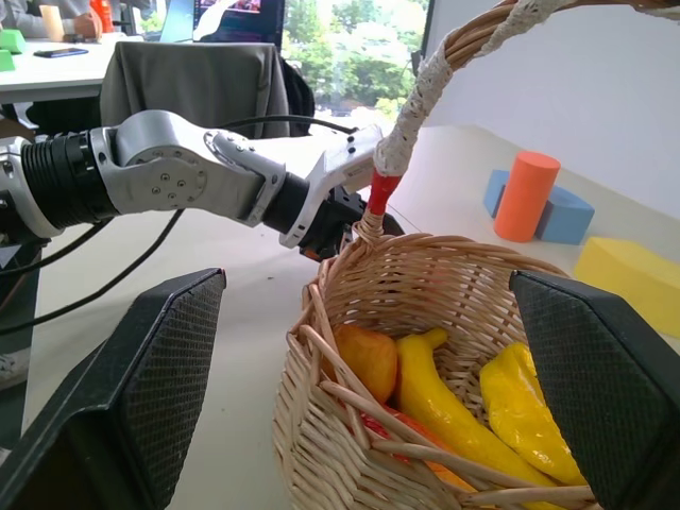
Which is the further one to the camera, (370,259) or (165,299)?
(370,259)

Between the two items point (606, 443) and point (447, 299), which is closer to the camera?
point (606, 443)

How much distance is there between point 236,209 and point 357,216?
91mm

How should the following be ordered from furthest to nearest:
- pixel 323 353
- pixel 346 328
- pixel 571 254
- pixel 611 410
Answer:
pixel 571 254 > pixel 346 328 > pixel 323 353 > pixel 611 410

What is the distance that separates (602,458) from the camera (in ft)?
0.224

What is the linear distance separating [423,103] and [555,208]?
1.235ft

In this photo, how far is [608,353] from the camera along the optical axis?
0.067 metres

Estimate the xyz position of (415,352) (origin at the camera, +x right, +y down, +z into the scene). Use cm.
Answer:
(5.2, 6.3, 27.3)

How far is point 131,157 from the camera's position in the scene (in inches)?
9.71

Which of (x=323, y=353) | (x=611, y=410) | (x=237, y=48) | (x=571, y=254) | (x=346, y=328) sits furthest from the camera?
(x=237, y=48)

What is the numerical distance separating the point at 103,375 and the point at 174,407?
0.016 metres

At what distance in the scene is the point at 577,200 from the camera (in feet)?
1.697

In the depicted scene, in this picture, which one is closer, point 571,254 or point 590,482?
point 590,482

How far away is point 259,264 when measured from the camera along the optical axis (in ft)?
1.322

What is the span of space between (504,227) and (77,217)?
443mm

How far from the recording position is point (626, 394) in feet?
0.206

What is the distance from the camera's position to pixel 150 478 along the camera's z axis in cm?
6.2

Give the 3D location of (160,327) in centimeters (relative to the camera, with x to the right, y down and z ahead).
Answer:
(-2.8, 1.2, 6.7)

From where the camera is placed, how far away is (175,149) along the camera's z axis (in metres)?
0.251

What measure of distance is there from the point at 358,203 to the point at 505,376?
16.2 centimetres

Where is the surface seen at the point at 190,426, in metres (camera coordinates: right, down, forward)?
(-0.027, 0.032, 0.078)

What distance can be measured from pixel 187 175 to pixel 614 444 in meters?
0.255

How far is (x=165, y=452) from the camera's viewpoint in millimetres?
67
